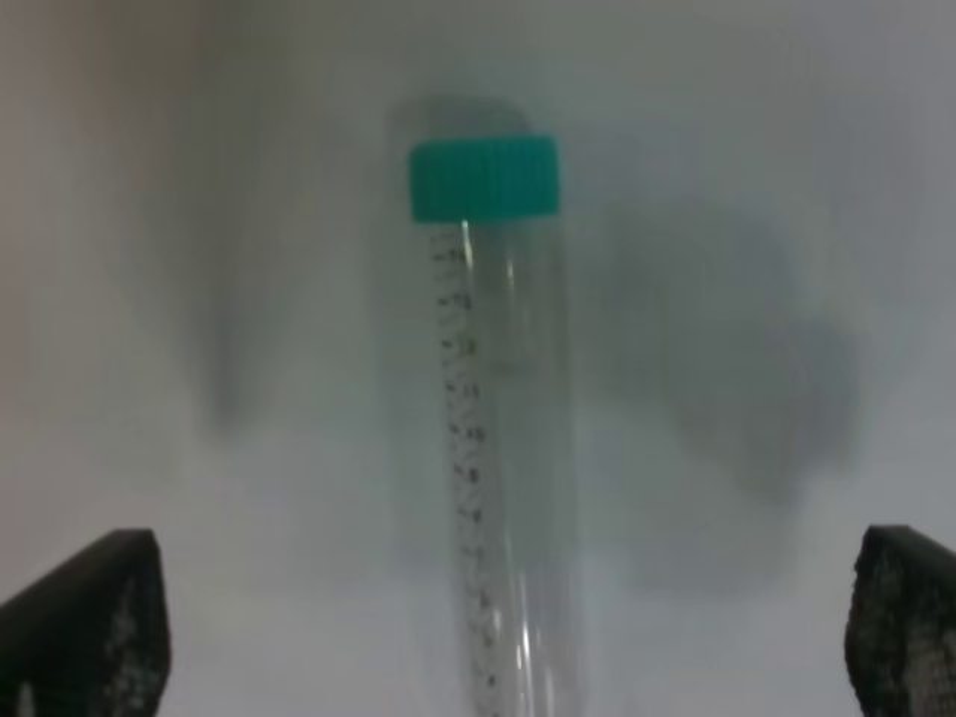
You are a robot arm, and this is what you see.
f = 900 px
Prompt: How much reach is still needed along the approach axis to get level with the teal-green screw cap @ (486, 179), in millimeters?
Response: 43 mm.

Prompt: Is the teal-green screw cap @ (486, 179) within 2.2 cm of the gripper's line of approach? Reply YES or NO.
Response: NO.

